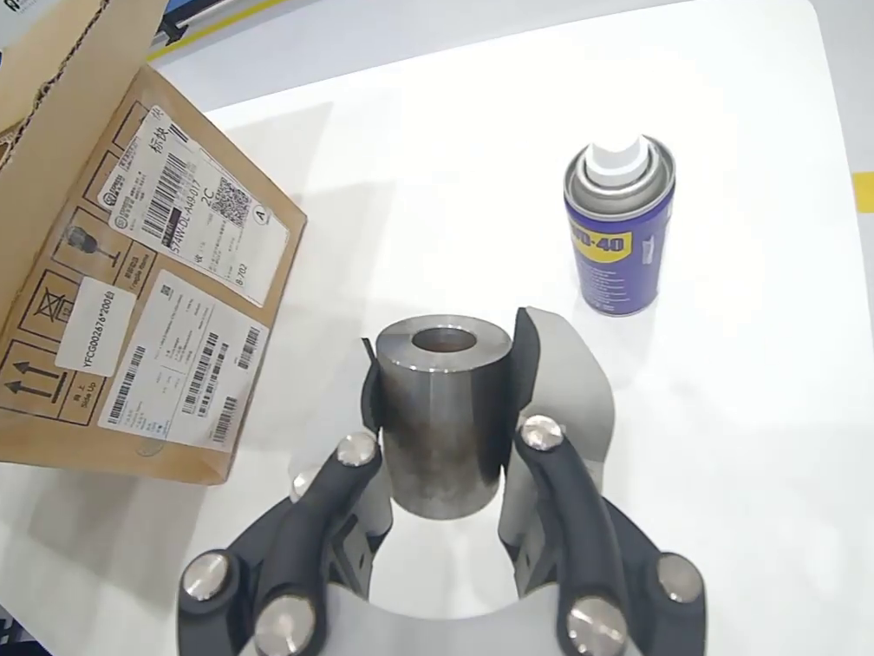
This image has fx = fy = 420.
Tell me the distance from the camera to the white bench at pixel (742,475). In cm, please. 19.1 cm.
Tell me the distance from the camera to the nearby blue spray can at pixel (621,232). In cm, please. 17.3 cm.
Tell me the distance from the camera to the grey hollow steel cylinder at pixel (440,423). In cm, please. 9.7 cm.
